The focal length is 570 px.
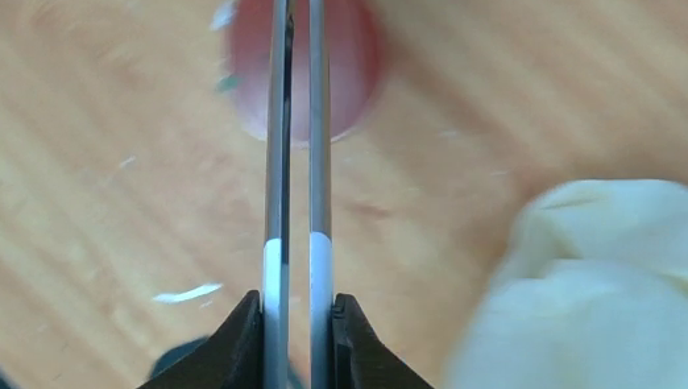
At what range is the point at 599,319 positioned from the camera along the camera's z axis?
0.185 metres

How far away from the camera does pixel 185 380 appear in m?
0.086

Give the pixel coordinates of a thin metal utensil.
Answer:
(319, 119)

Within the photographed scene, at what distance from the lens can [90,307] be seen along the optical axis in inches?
11.48

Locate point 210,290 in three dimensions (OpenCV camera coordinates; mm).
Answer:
(-68, 49, 283)

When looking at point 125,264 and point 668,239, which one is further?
point 125,264

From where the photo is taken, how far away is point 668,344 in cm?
17.6

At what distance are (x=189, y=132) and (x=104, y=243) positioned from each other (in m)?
0.074

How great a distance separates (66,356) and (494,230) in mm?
232

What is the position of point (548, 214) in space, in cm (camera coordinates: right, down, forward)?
(8.5, 0.9, 23.8)

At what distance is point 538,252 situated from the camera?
0.774 feet

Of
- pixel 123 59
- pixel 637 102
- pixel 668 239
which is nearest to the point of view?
pixel 668 239

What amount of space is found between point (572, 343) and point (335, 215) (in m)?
0.124

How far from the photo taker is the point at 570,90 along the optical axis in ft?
0.848

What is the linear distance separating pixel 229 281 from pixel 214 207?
3.8cm

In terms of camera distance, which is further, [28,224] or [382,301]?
[28,224]

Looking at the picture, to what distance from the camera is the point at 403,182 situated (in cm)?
26.9

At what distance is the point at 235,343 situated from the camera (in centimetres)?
10.3
